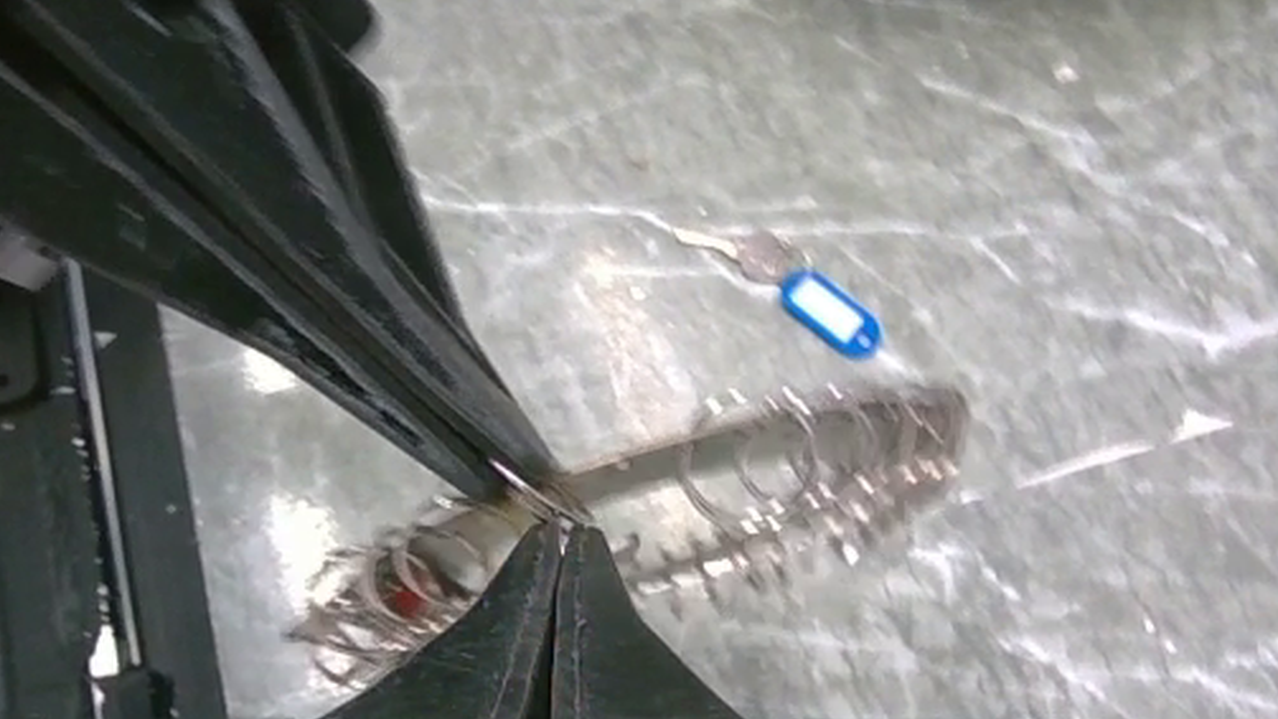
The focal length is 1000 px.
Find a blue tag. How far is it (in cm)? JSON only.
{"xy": [814, 301], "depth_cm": 43.2}
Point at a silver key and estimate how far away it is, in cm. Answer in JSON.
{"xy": [763, 257], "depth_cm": 44.1}
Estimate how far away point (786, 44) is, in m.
0.475
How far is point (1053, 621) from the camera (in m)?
0.396
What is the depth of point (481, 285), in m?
0.440
